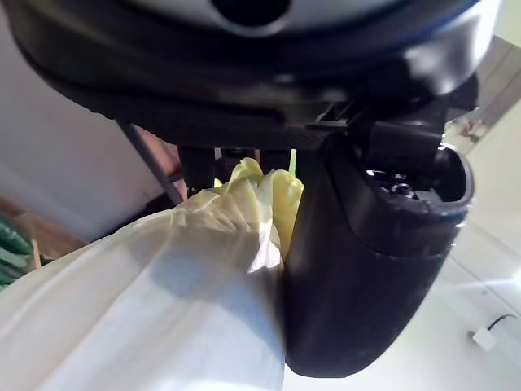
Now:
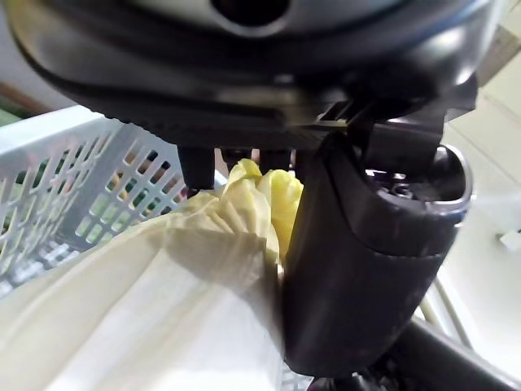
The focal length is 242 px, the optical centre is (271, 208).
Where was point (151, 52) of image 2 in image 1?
on the gripper
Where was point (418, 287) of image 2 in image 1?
on the gripper
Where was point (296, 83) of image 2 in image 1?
on the gripper
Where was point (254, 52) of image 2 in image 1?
on the gripper
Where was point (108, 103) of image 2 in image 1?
on the gripper
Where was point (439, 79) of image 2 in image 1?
on the gripper
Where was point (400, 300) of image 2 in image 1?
on the gripper
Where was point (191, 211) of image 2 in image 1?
moved
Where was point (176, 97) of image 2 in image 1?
on the gripper
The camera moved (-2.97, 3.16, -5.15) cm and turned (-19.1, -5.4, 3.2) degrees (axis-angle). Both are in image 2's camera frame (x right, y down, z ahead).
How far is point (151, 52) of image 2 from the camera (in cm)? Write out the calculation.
In image 1: it moves with the camera, so can't triangulate
Estimated depth: about 3.9 cm
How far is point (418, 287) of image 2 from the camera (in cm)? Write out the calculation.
In image 1: it moves with the camera, so can't triangulate
Estimated depth: about 5.2 cm
